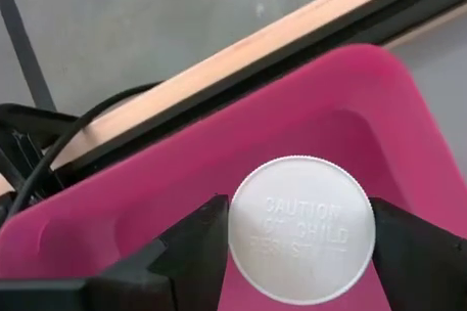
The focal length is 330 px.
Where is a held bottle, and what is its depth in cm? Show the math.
Position in the image: (304, 230)
Endpoints: (301, 156), (301, 305)
Size in pixels = 305 − 156 = 149 px
Physical size ≈ 4.3 cm
Distance = focal length × physical size / size in pixels = 330 × 4.3 / 149 = 9.5 cm
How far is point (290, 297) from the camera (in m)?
0.09
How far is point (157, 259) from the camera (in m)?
0.06
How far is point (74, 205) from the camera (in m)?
0.16
